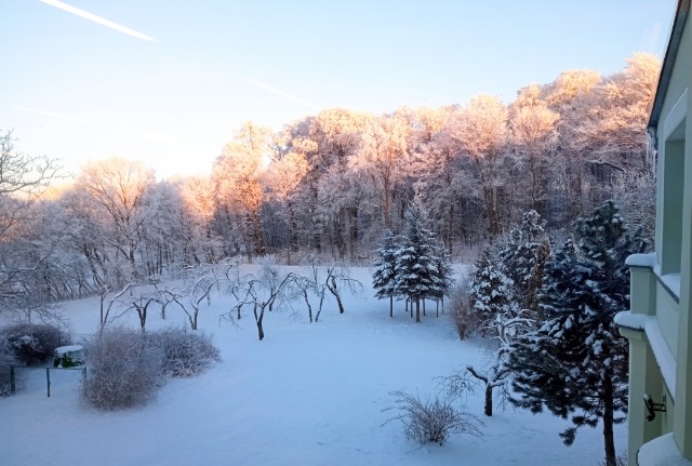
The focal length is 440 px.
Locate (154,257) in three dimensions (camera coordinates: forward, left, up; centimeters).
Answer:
(3388, 1485, -192)

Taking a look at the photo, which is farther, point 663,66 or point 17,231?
point 17,231

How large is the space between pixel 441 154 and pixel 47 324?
25.3 m

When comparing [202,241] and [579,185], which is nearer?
[579,185]

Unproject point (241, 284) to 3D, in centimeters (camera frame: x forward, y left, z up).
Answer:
(2272, 541, -269)

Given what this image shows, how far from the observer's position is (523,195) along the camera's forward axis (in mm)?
28344

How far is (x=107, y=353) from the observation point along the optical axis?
1048 cm

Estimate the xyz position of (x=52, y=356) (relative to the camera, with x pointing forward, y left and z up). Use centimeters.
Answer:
(1344, 901, -378)

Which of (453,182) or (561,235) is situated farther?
(453,182)

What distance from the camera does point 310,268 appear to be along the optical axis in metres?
25.6

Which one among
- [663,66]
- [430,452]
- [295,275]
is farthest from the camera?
[295,275]

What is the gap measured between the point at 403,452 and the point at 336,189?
25.7 meters

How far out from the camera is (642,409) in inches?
163

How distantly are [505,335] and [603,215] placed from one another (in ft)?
16.8

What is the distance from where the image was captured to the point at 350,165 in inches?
1264

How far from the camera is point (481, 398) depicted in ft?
39.3

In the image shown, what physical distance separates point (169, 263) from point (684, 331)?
35.1 metres

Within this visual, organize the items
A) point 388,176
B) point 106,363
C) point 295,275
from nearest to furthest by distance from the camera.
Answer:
point 106,363 < point 295,275 < point 388,176

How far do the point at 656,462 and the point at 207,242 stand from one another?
33503 mm

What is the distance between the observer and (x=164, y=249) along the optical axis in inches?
1358

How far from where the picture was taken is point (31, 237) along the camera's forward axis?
12.9 m

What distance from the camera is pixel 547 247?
16.2 m

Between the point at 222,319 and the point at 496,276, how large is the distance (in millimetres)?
12855
